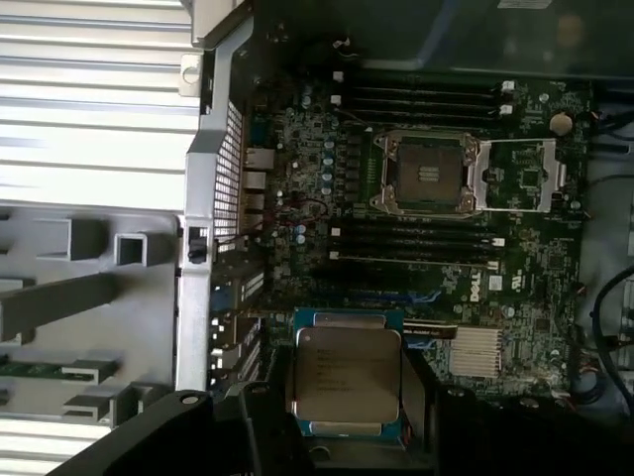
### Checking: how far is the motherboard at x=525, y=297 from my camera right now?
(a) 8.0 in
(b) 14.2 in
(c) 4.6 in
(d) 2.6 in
b

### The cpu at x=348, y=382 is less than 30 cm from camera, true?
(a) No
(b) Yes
b

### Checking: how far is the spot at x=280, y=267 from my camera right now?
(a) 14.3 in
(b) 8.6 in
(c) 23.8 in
a

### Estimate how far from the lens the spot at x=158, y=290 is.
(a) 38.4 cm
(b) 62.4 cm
a

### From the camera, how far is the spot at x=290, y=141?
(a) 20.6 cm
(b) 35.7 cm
b

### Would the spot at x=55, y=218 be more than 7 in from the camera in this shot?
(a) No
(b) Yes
b

